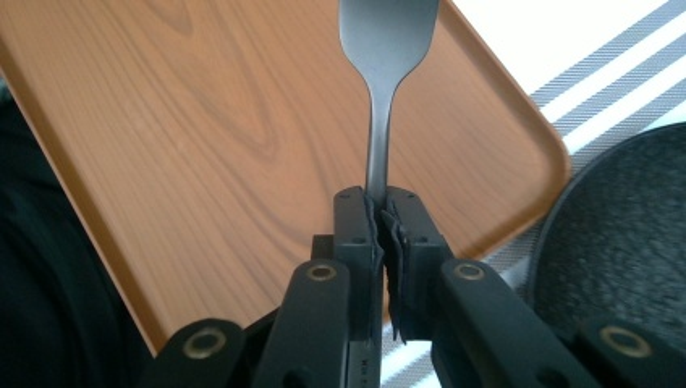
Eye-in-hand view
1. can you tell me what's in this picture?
a black gripper is holding a grey metal utensil over a brown wood-grain tray, with a dark speckled round dish and a grey-and-white striped cloth off to the right.
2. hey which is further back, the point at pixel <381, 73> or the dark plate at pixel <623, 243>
The dark plate.
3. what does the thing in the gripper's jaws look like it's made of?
grey metal
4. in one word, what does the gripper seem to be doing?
holding
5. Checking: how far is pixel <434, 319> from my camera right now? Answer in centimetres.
7.7 cm.
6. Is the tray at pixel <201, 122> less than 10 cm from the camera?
No.
